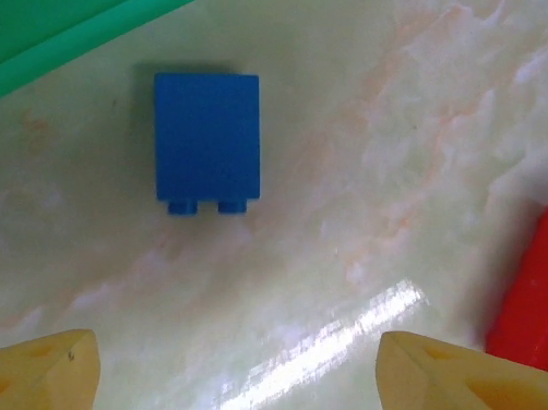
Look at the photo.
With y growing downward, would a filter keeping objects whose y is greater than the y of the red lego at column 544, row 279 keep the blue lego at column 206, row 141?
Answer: No.
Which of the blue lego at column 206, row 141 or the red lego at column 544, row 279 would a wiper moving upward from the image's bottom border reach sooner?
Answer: The red lego.
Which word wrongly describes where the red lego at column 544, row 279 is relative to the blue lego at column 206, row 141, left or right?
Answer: Left.
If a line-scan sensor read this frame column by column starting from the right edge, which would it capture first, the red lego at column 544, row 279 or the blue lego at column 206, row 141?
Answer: The red lego.
